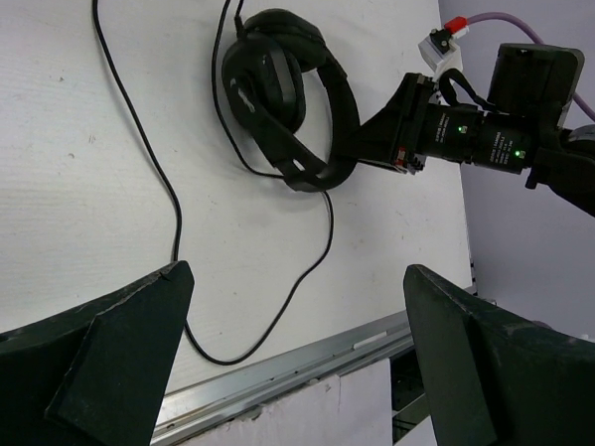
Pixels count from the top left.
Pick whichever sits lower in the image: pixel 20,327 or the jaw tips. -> In the image, pixel 20,327 appears lower than the jaw tips.
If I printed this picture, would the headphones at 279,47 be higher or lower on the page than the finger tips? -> The headphones at 279,47 is higher in the picture.
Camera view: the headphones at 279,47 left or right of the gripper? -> The headphones at 279,47? left.
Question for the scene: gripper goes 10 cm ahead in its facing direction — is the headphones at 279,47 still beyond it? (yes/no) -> yes
